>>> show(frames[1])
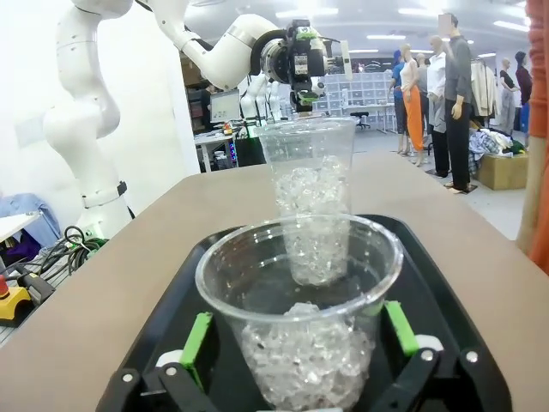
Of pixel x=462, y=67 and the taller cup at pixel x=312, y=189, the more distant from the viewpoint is pixel x=462, y=67.
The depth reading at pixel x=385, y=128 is 214.5 inches.
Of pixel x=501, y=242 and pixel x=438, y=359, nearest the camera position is pixel x=438, y=359.
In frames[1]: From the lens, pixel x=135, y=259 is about 15.6 inches away.
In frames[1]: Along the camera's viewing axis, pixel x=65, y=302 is 12.1 inches out.
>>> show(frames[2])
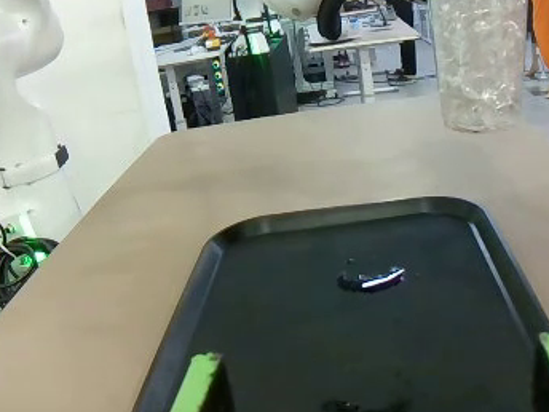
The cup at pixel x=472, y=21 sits 13.3 inches from the camera.
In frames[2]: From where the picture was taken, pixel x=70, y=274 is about 21.8 inches away.
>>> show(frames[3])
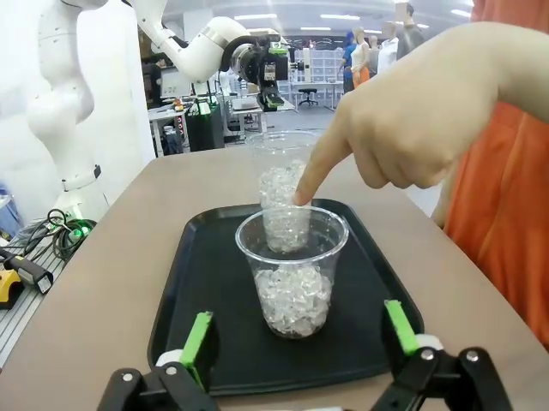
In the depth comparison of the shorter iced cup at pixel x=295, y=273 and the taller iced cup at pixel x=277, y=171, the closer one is the shorter iced cup.
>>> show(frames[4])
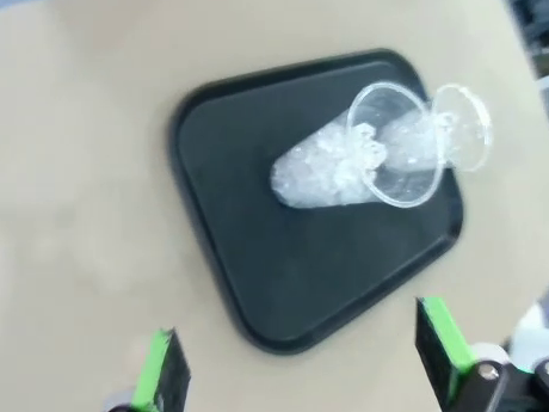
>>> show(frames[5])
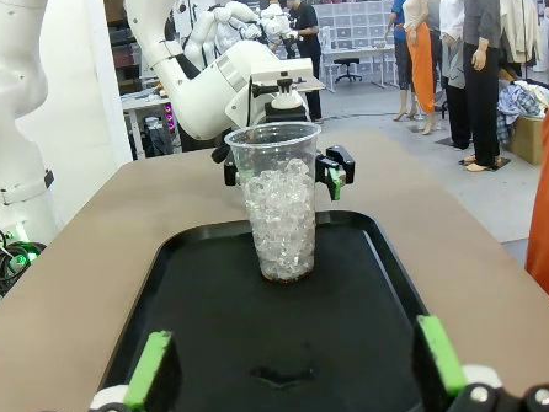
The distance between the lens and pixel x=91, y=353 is 14.0 inches.
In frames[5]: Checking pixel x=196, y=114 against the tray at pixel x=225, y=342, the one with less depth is the tray at pixel x=225, y=342.
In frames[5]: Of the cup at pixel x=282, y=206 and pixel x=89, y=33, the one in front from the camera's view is the cup at pixel x=282, y=206.
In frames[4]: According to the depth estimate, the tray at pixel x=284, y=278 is 16.3 inches from the camera.
